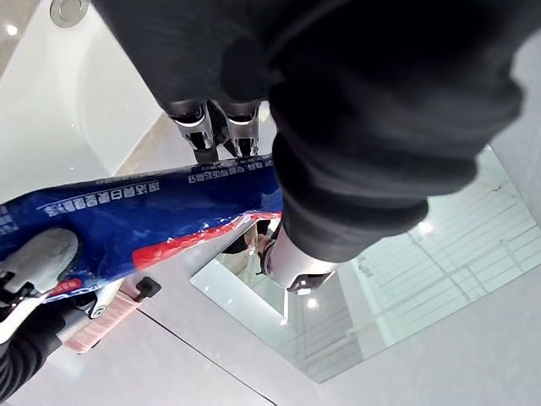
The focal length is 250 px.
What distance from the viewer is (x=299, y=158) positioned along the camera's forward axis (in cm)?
7.1

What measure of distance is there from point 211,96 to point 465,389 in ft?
2.618

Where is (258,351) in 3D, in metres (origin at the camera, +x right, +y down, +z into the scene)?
(-0.054, 0.379, 0.705)

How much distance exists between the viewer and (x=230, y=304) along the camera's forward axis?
2.452ft

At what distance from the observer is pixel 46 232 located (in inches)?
4.38

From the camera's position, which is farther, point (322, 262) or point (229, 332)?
point (229, 332)

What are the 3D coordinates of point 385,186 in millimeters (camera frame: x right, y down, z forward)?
(27, -6, 64)

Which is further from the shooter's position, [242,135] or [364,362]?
[364,362]

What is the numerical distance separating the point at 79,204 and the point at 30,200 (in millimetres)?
18

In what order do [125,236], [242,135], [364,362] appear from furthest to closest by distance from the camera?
[364,362]
[242,135]
[125,236]

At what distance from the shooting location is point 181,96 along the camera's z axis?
10.4 cm

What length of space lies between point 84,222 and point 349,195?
0.382 feet

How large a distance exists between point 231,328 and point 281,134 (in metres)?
0.733

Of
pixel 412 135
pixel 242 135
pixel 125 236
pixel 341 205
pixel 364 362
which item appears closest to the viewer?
pixel 412 135

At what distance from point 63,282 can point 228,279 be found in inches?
25.74

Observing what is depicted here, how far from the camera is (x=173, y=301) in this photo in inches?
28.78

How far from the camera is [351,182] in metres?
0.069

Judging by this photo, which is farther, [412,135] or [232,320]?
[232,320]

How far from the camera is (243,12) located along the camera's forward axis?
0.214 ft

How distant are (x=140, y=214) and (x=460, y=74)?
126 millimetres

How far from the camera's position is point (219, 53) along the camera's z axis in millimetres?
85

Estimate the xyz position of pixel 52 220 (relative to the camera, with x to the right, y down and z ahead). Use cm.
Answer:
(-9.9, 0.3, 11.3)

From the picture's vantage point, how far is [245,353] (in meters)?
0.707
